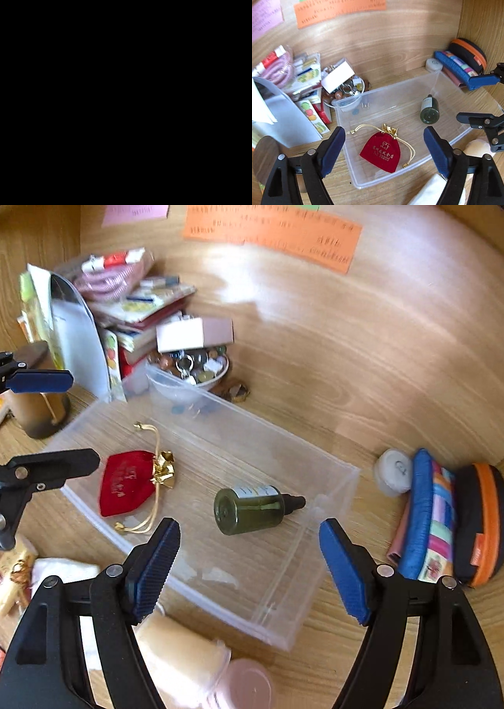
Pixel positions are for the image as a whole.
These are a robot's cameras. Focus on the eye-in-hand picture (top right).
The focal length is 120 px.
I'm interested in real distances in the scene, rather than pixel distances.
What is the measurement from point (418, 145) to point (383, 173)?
0.092m

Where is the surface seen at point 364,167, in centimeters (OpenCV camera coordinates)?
(-2.9, 12.8, 20.5)

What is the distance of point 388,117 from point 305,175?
23.7cm

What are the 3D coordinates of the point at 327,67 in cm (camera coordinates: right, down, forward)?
(-12.2, -8.1, 25.3)

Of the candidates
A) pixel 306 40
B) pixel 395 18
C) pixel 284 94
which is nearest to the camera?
pixel 284 94

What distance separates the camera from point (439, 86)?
0.904 ft

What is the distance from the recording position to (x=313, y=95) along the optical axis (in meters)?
0.199

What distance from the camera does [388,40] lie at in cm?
28.5

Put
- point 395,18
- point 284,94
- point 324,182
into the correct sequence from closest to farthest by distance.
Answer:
point 284,94, point 324,182, point 395,18

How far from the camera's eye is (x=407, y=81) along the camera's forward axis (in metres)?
0.244

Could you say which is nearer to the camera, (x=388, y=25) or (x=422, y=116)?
(x=422, y=116)

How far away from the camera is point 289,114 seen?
0.560 ft

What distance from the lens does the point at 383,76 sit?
0.367 meters

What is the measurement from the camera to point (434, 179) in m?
0.135

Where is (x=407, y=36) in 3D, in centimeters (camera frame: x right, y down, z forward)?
(8.3, -19.1, 29.6)

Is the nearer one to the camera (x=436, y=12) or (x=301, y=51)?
(x=301, y=51)

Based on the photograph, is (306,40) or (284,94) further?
(306,40)

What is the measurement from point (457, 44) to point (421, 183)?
1.404 feet

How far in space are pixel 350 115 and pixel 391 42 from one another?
221 millimetres

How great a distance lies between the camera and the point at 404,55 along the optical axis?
34.0 cm

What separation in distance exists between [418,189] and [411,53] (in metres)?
0.370

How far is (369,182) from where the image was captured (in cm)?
12.8

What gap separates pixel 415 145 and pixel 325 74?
0.811 feet
